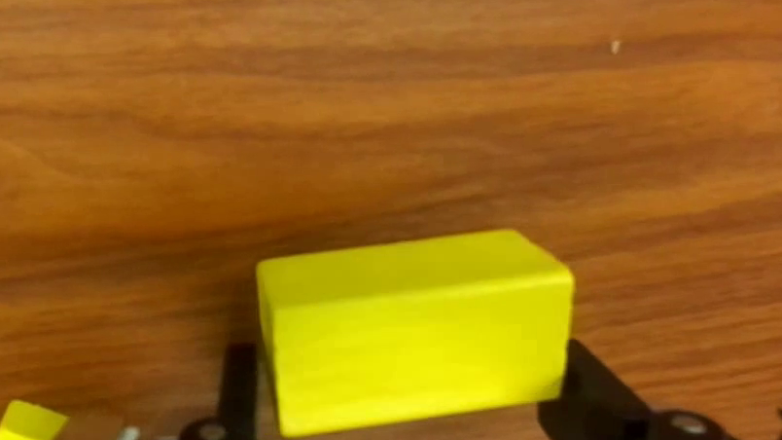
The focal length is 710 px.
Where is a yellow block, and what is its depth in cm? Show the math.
Location: (415, 328)
Edge pixels: (266, 350), (571, 306)
Size in the image = sqrt((571 - 266)^2 + (350 - 306)^2) = 308 px
Physical size: about 5.9 cm
Distance = focal length * physical size / size in the image = 710 * 5.9 / 308 = 13.6 cm
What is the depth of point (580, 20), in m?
0.154
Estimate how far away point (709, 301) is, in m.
0.182
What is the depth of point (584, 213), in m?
0.170
